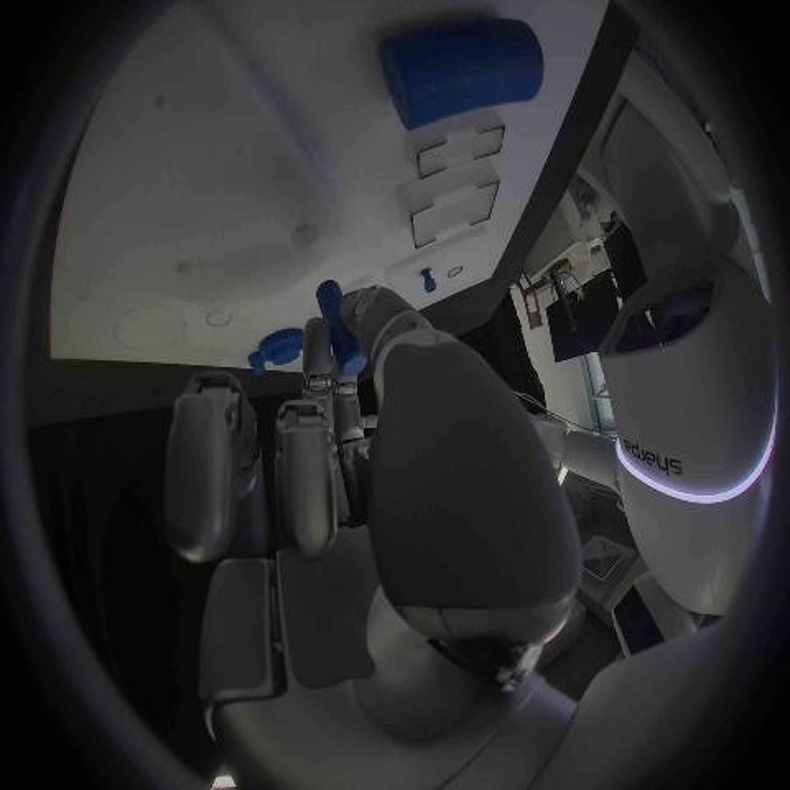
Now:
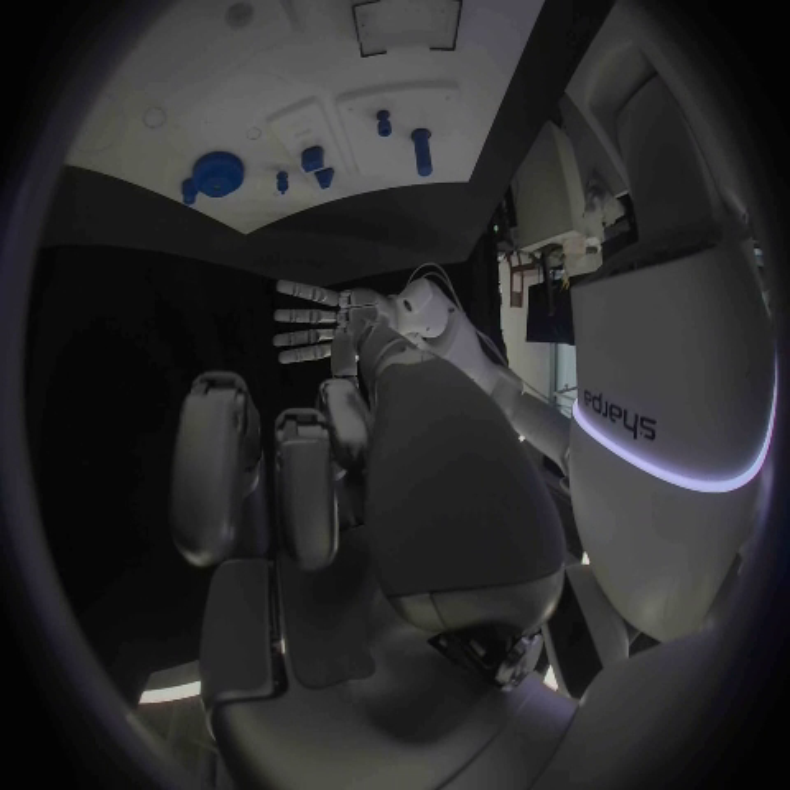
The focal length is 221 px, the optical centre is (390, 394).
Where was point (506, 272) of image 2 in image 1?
[519, 298]
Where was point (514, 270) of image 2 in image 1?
[526, 293]
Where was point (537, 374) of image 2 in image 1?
[572, 386]
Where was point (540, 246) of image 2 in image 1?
[548, 268]
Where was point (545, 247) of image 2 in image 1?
[552, 267]
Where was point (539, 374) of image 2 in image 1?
[574, 386]
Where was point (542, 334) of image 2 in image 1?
[569, 351]
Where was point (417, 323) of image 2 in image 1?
hidden
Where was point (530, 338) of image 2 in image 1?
[559, 358]
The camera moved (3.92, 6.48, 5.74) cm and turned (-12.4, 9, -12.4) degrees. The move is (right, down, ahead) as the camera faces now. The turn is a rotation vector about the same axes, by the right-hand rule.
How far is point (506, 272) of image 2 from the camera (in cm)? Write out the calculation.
Same point in image 1: (519, 298)
Lens distortion: too large to triangulate
Depth by eye ≈ 254.7 cm
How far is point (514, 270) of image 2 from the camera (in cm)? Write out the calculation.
Same point in image 1: (526, 293)
Lens distortion: too large to triangulate
Depth by eye ≈ 241.7 cm
